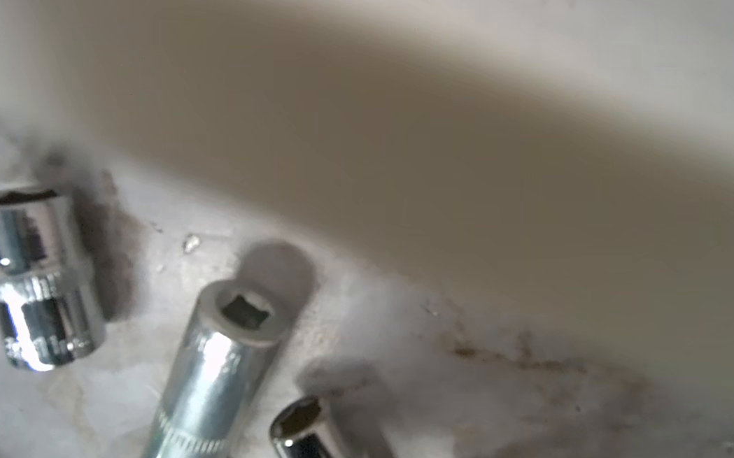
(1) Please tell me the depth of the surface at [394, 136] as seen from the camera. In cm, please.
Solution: 7.9 cm
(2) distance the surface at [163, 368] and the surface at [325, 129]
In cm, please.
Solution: 6.1 cm
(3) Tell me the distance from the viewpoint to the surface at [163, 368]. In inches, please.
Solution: 4.0 in
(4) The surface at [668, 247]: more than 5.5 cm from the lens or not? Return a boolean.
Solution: true
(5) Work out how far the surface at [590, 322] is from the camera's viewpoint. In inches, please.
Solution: 3.2 in
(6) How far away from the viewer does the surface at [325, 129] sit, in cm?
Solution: 8.1 cm
